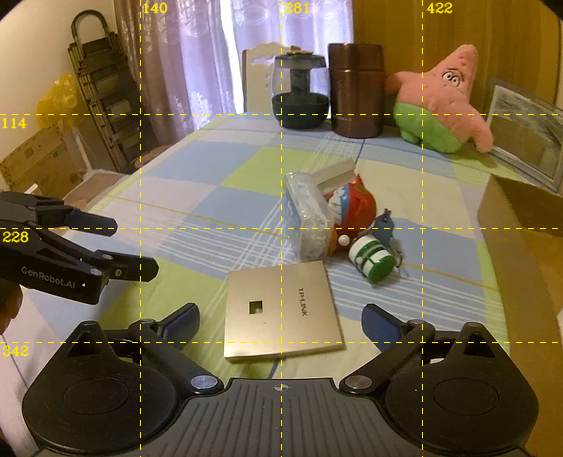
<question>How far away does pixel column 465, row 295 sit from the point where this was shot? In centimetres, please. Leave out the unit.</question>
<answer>19.9</answer>
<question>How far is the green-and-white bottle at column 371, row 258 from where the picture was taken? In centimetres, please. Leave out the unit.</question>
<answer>21.1</answer>
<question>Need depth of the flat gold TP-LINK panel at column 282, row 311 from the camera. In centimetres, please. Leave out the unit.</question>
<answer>20.3</answer>
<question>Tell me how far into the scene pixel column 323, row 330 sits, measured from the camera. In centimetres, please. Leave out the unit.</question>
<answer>18.8</answer>
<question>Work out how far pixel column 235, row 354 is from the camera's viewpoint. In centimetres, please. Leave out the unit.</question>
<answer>17.7</answer>
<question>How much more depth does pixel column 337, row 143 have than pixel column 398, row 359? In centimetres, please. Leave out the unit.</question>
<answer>39.0</answer>
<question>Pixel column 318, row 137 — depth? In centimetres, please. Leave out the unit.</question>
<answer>47.9</answer>
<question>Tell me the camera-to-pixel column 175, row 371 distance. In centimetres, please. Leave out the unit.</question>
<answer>6.1</answer>
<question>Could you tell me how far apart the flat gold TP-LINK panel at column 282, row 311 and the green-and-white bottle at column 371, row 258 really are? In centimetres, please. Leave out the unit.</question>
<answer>8.6</answer>
